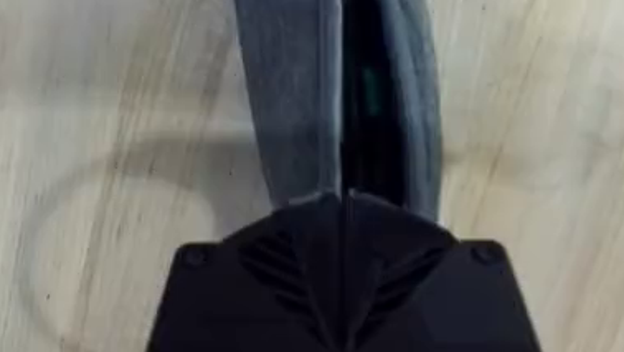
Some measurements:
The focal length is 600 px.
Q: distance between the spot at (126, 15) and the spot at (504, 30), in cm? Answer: 19.7 centimeters
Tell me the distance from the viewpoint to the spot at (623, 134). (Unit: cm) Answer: 33.8 centimeters
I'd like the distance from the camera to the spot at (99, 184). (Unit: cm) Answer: 31.1 centimeters
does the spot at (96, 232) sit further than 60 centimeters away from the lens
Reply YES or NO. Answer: NO
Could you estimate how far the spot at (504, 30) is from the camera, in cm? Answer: 32.2 centimeters
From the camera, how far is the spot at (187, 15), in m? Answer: 0.303 meters
